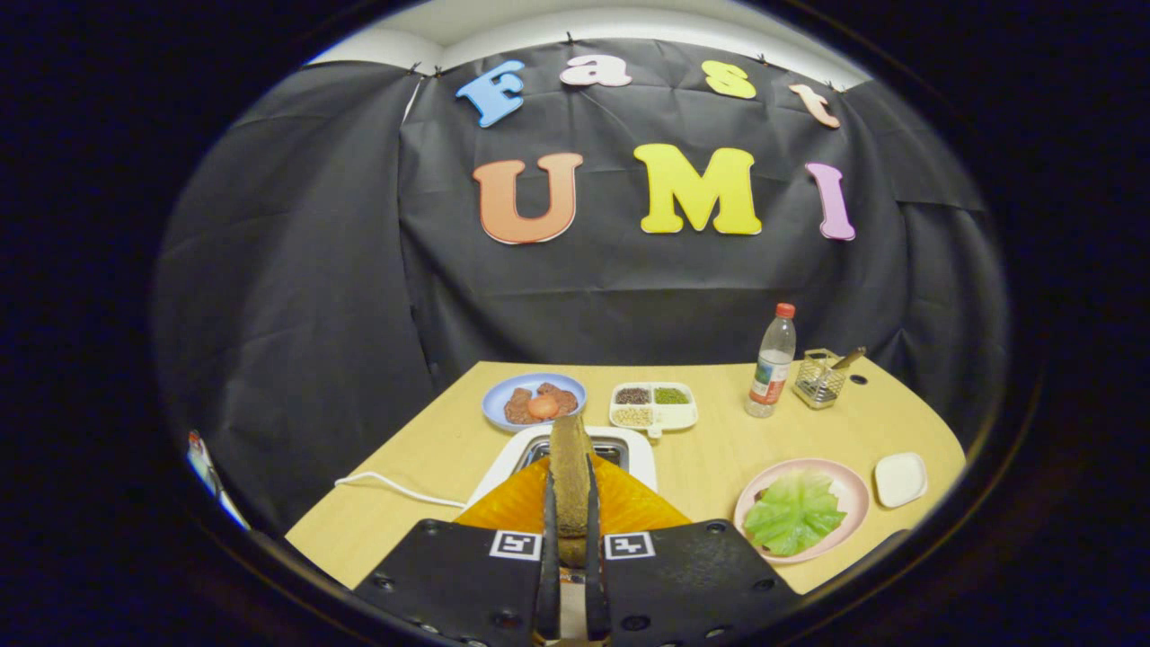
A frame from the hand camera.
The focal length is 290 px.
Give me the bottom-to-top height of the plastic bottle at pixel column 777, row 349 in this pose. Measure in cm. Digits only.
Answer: 24.0
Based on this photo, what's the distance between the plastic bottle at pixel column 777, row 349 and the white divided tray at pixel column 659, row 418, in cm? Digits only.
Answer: 25.8
